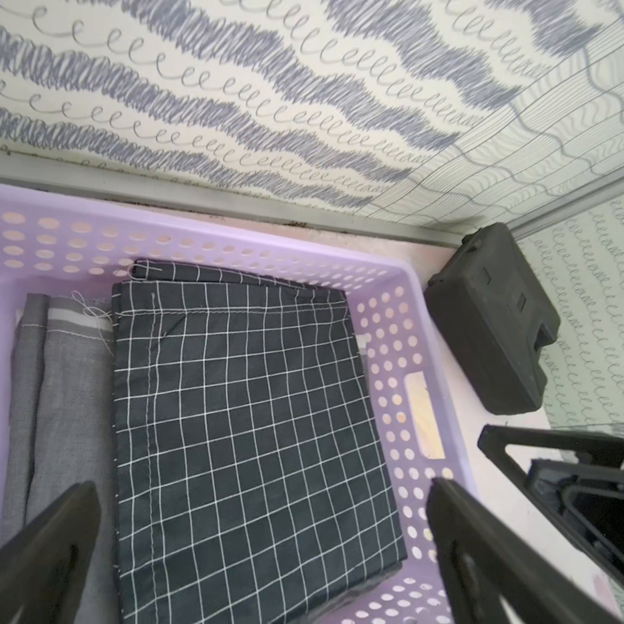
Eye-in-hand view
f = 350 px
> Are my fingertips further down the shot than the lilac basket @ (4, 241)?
Yes.
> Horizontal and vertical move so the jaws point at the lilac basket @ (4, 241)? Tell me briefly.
Move the gripper 5.2 inches left and 1.3 inches up.
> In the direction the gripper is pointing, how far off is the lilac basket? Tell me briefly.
4.4 inches along the approach axis.
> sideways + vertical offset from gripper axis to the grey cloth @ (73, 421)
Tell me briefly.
You'd move 4.0 inches left and 2.0 inches down.
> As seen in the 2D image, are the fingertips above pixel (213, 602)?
Yes.
